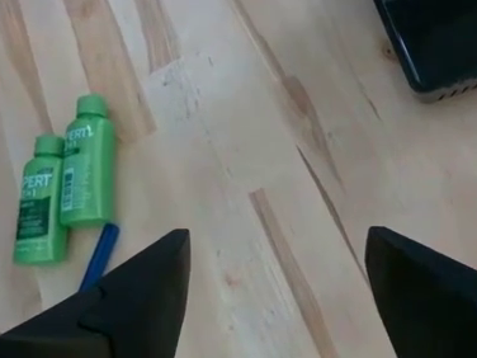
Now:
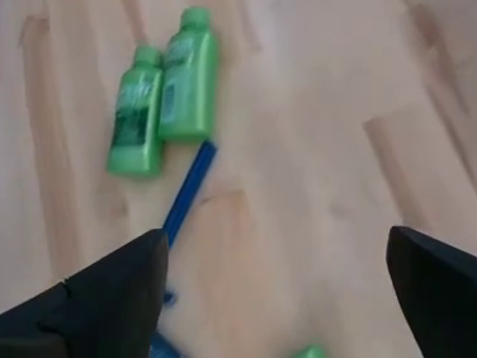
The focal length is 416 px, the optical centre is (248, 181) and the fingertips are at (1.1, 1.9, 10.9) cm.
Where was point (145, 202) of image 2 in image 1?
[54, 285]
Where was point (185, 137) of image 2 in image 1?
[87, 222]
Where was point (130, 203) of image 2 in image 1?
[41, 288]
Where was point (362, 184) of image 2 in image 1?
[251, 254]
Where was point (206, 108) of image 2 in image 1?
[103, 193]
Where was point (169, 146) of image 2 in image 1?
[73, 231]
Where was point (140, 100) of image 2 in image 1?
[41, 190]
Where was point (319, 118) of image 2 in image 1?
[210, 192]
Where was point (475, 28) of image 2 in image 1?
[340, 98]
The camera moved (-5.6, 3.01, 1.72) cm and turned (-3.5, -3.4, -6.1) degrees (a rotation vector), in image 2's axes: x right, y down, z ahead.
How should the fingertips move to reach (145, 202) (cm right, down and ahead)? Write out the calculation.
Match in image 1: (54, 285)
Lens distortion: small
With the camera's turn undone = (54, 285) rotated by (3.5, 3.4, 6.1) degrees = (77, 237)
Shift in x = 77 - 145 = -68 px
Pixels from centre = 77 - 248 = -171 px
Depth = (focal length * move right - pixels from centre * move ahead) / shift = (416 * (-5.6) - (-171) * 1.72) / (-68) = (-2329.6 - (-294.12)) / (-68) = -2035.48 / (-68) = 29.9 cm
Right of the camera = (x - centre x) * depth / focal length = (145 - 248) * 29.9 / 416 = -7.4 cm
Down from the camera = (y - centre y) * depth / focal length = (202 - 181) * 29.9 / 416 = 1.5 cm
From the fingertips = (right, down, depth) - fingertips = (-7.4, 1.5, 29.9) - (1.1, 1.9, 10.9) = (-8.5, -0.4, 19.0) cm
Would closing now pinch that exact spot? no
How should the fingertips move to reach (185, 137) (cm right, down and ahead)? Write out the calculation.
Match in image 1: (87, 222)
Lens distortion: small
With the camera's turn undone = (87, 222) rotated by (3.5, 3.4, 6.1) degrees = (113, 180)
Shift in x = 113 - 185 = -72 px
Pixels from centre = 113 - 248 = -135 px
Depth = (focal length * move right - pixels from centre * move ahead) / shift = (416 * (-5.6) - (-135) * 1.72) / (-72) = (-2329.6 - (-232.2)) / (-72) = -2097.4 / (-72) = 29.1 cm
Right of the camera = (x - centre x) * depth / focal length = (185 - 248) * 29.1 / 416 = -4.4 cm
Down from the camera = (y - centre y) * depth / focal length = (137 - 181) * 29.1 / 416 = -3.1 cm
From the fingertips = (right, down, depth) - fingertips = (-4.4, -3.1, 29.1) - (1.1, 1.9, 10.9) = (-5.5, -5.0, 18.2) cm
Would closing now pinch that exact spot? no
